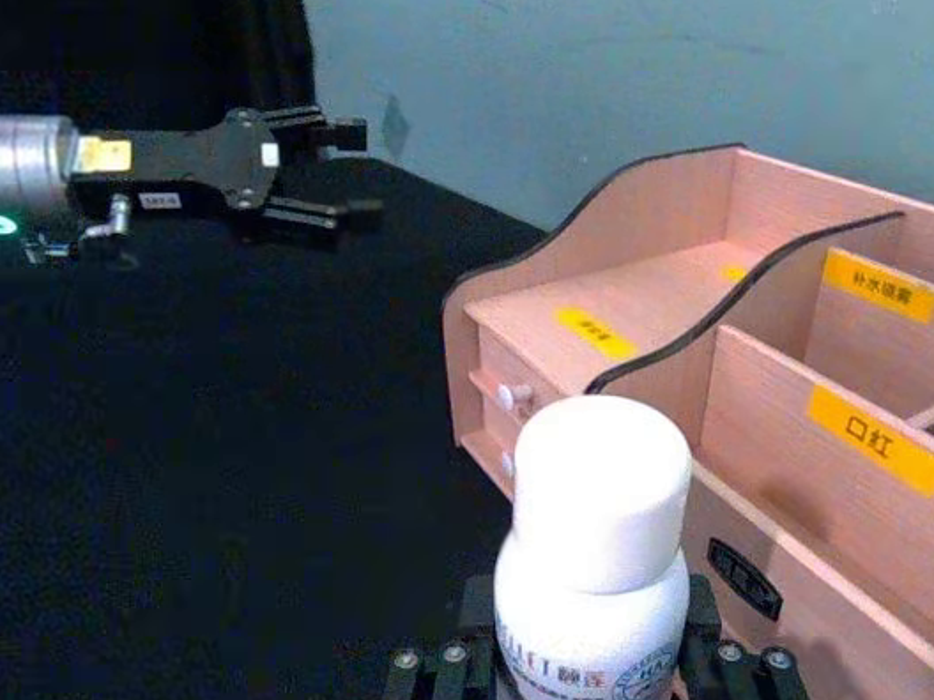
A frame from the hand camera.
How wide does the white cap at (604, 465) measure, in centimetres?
Approximately 3.1cm.
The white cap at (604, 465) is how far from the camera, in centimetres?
Approximately 12.4cm.
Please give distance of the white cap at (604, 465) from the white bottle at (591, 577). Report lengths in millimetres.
Approximately 21mm.
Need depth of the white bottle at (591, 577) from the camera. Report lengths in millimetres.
Approximately 126mm.
